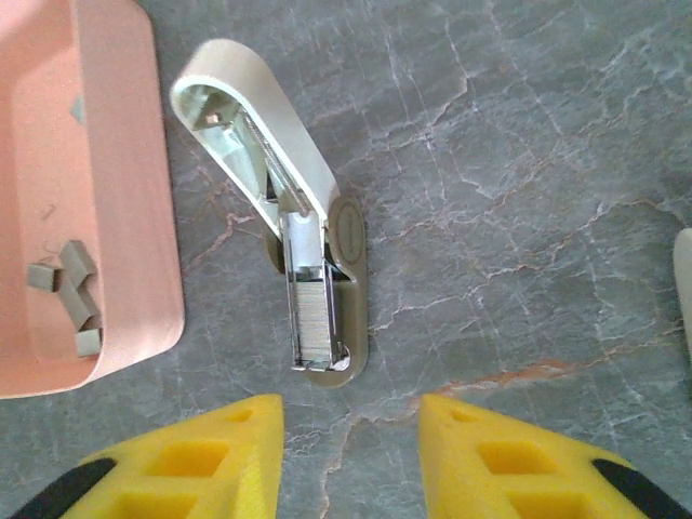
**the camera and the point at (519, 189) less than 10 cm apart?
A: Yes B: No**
B

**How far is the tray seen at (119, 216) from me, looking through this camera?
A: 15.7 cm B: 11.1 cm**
A

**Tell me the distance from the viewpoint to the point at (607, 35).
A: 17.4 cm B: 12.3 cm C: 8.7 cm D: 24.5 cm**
B

